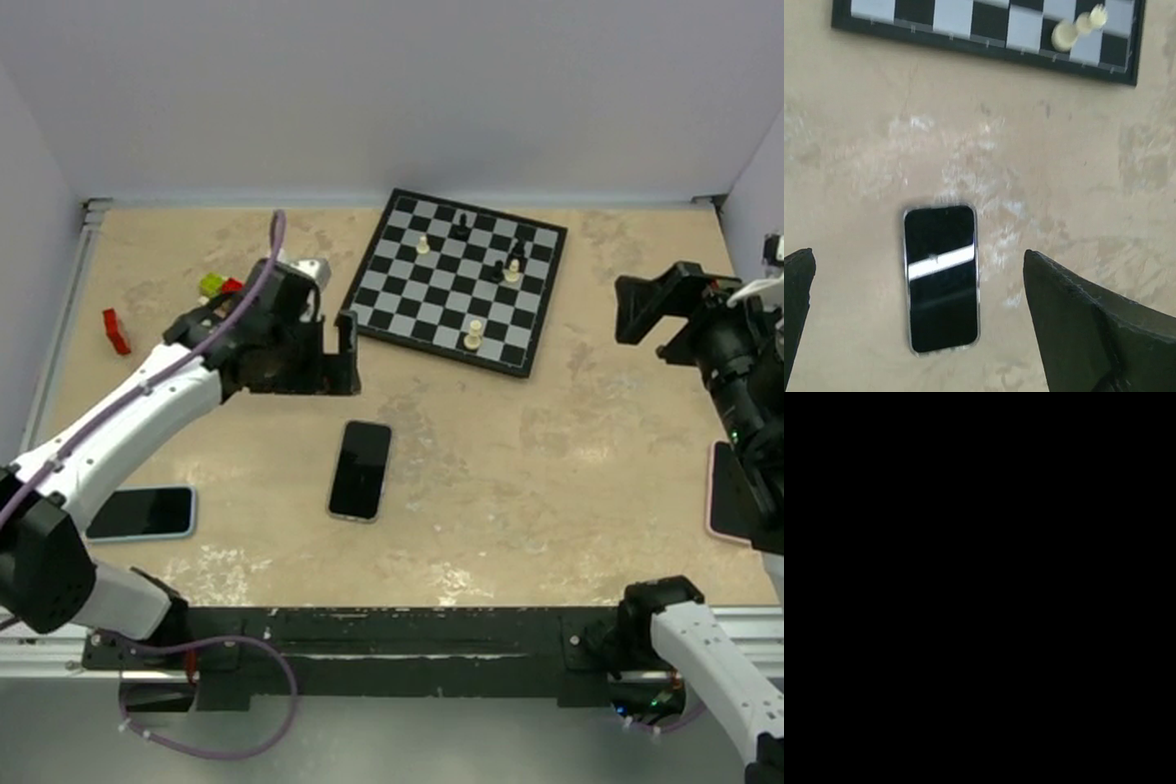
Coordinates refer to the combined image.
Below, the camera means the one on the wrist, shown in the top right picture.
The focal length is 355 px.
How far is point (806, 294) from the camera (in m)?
0.139
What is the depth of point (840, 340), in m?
0.334
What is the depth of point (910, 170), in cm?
33.9
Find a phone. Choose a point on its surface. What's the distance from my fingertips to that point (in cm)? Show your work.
Where the fingertips would meet: pixel (918, 256), depth ~ 14.8 cm
Phone: pixel (939, 279), depth ~ 34.4 cm
Ahead = object depth - fingertip depth = 34.4 - 14.8 = 19.6 cm
Right of the fingertips ~ 0.9 cm
Down from the fingertips ~ 5.6 cm
Straight-line distance = sqrt(ahead**2 + right**2 + down**2) = sqrt(19.6**2 + 0.9**2 + 5.6**2) = 20.4 cm
